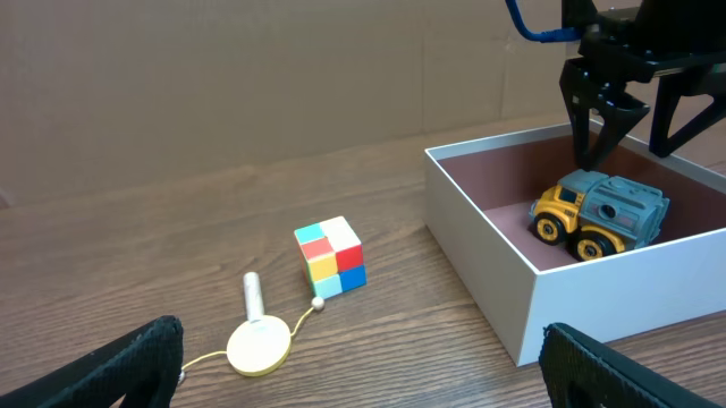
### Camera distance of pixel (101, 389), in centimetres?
around 6.7 centimetres

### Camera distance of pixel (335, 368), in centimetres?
around 27.6 centimetres

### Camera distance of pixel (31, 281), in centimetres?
around 40.1 centimetres

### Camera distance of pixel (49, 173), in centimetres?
around 54.3 centimetres

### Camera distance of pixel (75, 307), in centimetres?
around 36.0 centimetres

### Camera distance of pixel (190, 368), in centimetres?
around 28.7 centimetres

